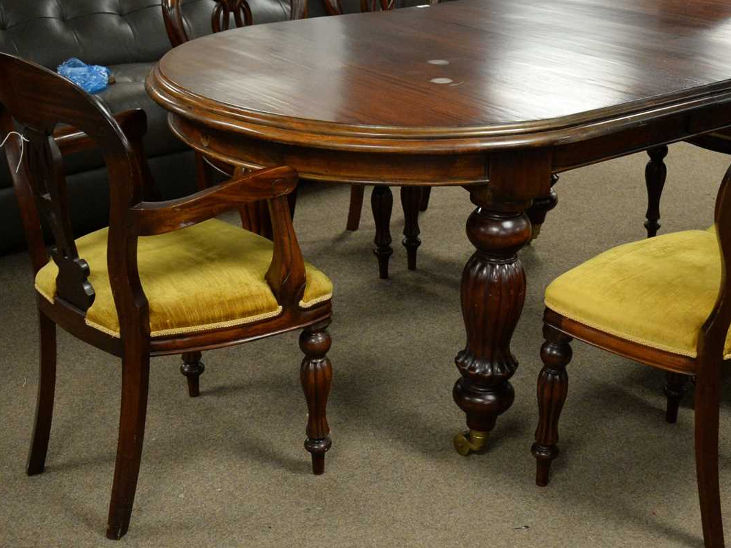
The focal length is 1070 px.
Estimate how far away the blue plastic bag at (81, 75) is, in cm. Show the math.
Edge pixels: (56, 68), (110, 84)
True span ~ 17.1 cm
Span in pixels = sqrt((110 - 56)**2 + (84 - 68)**2) = 56 px
Depth = focal length * true span / span in pixels = 1070 * 17.1 / 56 = 326.7 cm
